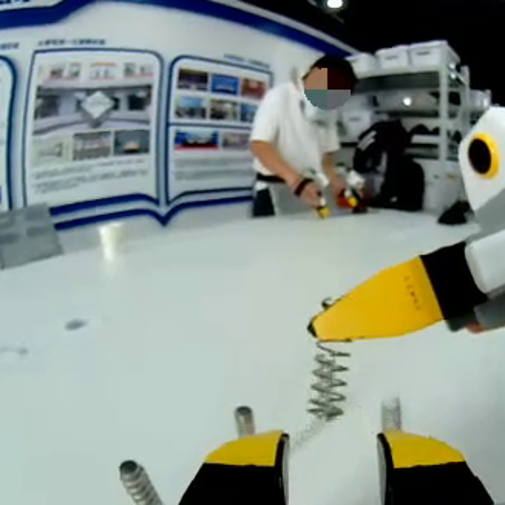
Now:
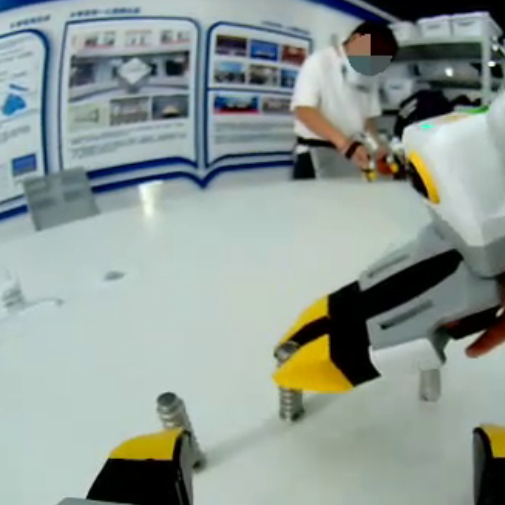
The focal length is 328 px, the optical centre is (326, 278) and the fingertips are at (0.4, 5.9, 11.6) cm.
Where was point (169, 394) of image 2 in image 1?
[130, 462]
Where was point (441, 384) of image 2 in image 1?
[401, 409]
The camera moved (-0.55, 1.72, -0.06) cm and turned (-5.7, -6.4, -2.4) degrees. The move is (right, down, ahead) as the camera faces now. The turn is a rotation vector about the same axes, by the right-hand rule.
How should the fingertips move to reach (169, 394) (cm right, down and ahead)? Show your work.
Match in image 1: (130, 462)
Lens distortion: too large to triangulate
Depth ≈ 14.8 cm
Right of the camera ≈ -8.2 cm
Down from the camera ≈ 6.0 cm
From the fingertips = (right, down, depth) − fingertips = (-8.2, 6.0, 14.8) − (0.4, 5.9, 11.6) = (-8.6, 0.1, 3.2) cm
Would closing now pinch that exact spot? no
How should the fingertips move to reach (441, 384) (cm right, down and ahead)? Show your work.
Match in image 1: (401, 409)
Lens distortion: too large to triangulate
Depth ≈ 24.3 cm
Right of the camera ≈ 9.2 cm
Down from the camera ≈ 8.6 cm
From the fingertips = (right, down, depth) − fingertips = (9.2, 8.6, 24.3) − (0.4, 5.9, 11.6) = (8.8, 2.7, 12.7) cm
Would closing now pinch that exact spot? no
